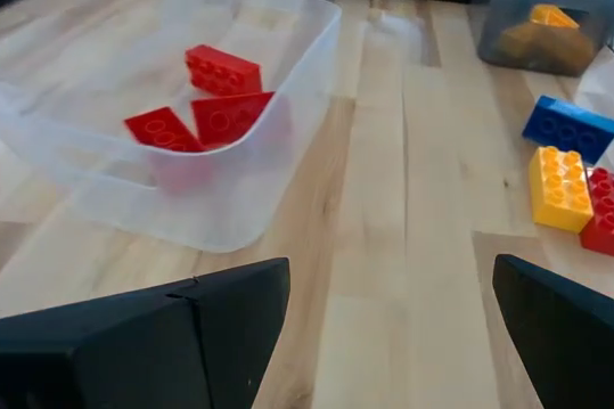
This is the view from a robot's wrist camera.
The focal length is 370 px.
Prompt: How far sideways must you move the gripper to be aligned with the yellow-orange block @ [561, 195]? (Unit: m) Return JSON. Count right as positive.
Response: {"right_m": 0.125}

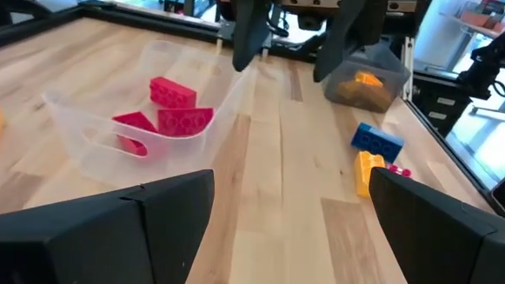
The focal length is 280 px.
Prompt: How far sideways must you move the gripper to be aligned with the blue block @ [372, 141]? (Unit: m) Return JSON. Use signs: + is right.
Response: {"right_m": 0.138}

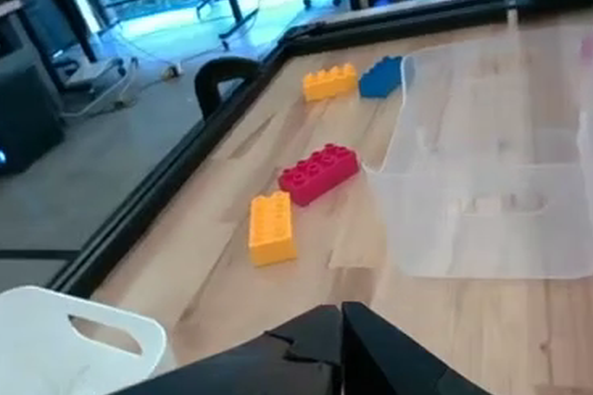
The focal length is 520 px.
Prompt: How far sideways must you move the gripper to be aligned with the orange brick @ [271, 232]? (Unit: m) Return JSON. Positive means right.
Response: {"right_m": -0.024}

